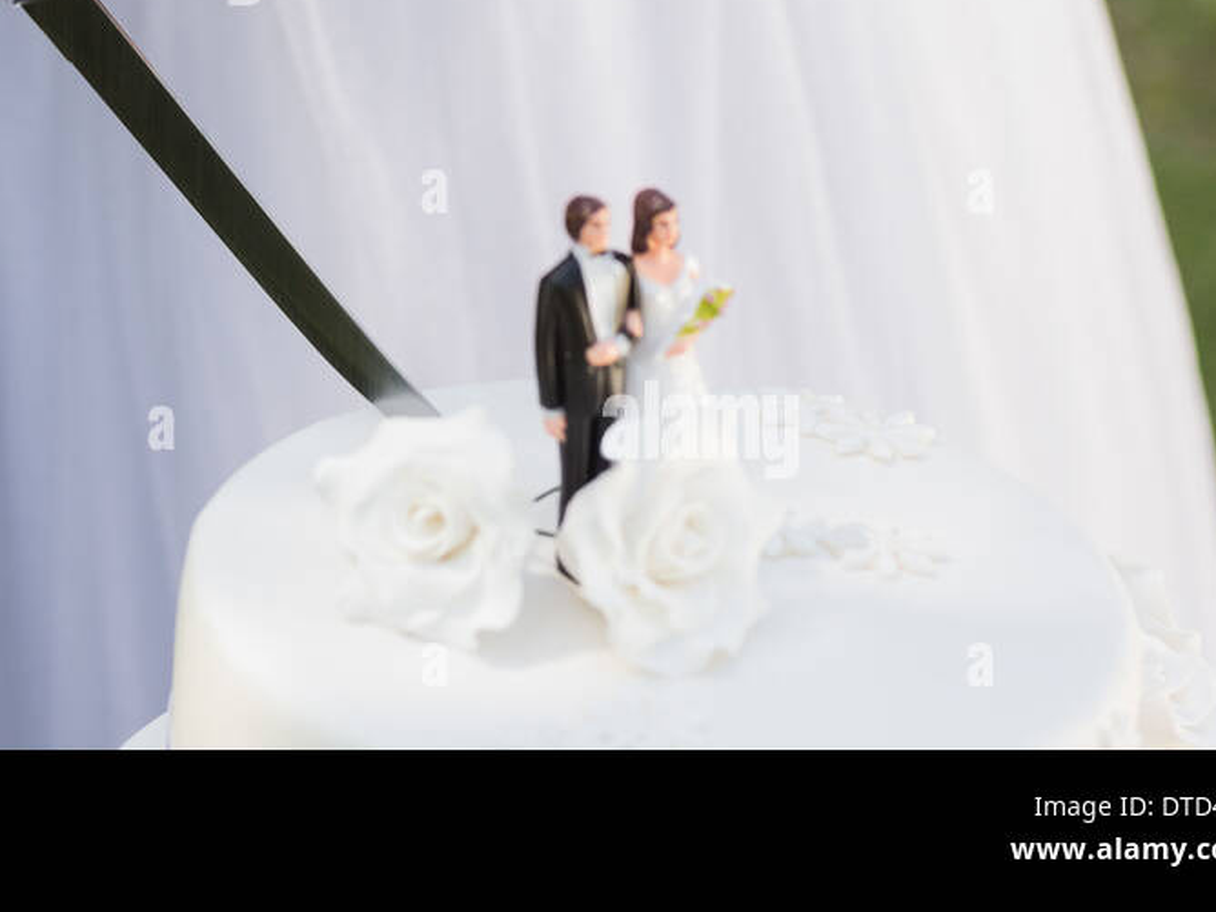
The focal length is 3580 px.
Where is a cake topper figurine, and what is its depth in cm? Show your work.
Position in the image: (581, 343)
Edges: (563, 570), (596, 201)
Size in the image = sqrt((596 - 563)**2 + (570 - 201)**2) = 370 px
Physical size ~ 9.4 cm
Distance = focal length * physical size / size in the image = 3580 * 9.4 / 370 = 91.0 cm
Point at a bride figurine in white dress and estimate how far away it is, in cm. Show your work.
Position in the image: (661, 303)
Edges: (659, 188), (663, 394)
Size in the image = sqrt((663 - 659)**2 + (394 - 188)**2) = 206 px
Physical size ~ 5.2 cm
Distance = focal length * physical size / size in the image = 3580 * 5.2 / 206 = 90.4 cm
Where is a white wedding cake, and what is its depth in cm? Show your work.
Position in the image: (663, 590)
Edges: (181, 581), (1195, 638)
Size in the image = sqrt((1195 - 181)**2 + (638 - 581)**2) = 1016 px
Physical size ~ 24.7 cm
Distance = focal length * physical size / size in the image = 3580 * 24.7 / 1016 = 87.0 cm
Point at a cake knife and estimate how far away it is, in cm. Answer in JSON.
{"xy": [173, 139], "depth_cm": 94.2}
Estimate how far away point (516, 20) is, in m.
1.27
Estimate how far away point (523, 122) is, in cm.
126.1
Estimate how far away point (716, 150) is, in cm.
128.5
